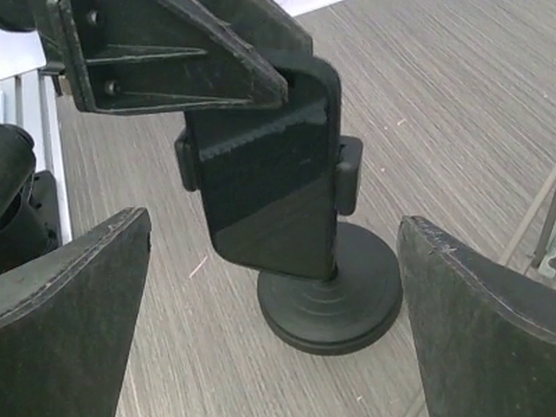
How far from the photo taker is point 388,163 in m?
0.504

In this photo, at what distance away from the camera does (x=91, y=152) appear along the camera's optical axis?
580 mm

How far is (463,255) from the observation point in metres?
0.109

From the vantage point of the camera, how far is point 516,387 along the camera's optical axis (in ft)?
0.253

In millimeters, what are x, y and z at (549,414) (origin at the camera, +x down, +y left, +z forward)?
(25, -33, 67)

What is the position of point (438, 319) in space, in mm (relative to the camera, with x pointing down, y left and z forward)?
(23, -33, 114)

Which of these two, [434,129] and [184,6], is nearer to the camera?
[184,6]

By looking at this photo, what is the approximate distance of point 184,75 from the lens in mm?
221

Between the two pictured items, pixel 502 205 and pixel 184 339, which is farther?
pixel 502 205

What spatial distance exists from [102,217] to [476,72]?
1.342 feet

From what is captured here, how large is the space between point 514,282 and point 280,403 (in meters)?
0.314

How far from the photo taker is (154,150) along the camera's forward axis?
0.565 metres

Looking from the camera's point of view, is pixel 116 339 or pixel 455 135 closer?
pixel 116 339

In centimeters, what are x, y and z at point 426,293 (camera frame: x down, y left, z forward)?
(1.9, -3.3, 12.4)

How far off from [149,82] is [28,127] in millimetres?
465

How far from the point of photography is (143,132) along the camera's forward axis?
1.924ft

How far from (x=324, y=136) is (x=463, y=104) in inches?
13.68

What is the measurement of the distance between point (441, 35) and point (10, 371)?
62.5cm

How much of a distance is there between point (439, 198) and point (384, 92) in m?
0.152

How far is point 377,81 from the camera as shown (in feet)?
1.904

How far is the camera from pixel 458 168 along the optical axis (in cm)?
48.7

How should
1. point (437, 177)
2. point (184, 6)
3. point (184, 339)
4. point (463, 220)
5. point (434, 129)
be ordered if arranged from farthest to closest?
point (434, 129) → point (437, 177) → point (463, 220) → point (184, 339) → point (184, 6)

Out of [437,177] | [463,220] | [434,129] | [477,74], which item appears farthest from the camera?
[477,74]
